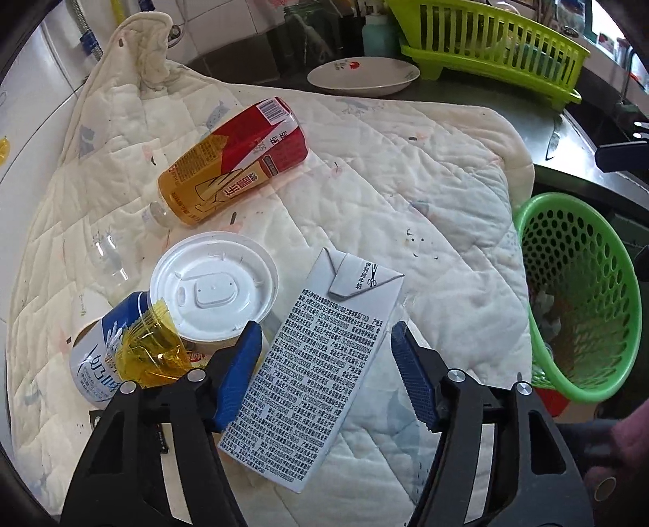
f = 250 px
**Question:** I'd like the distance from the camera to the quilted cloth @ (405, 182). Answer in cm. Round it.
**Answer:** ~21 cm.

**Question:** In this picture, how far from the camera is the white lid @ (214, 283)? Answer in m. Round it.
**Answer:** ~0.17 m.

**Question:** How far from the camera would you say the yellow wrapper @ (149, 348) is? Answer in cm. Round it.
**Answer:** ~9 cm.

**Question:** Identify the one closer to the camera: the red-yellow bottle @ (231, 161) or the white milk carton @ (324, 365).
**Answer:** The white milk carton.

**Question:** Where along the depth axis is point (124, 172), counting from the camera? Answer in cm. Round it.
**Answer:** ~20 cm.

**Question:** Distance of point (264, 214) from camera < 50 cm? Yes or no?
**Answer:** Yes.

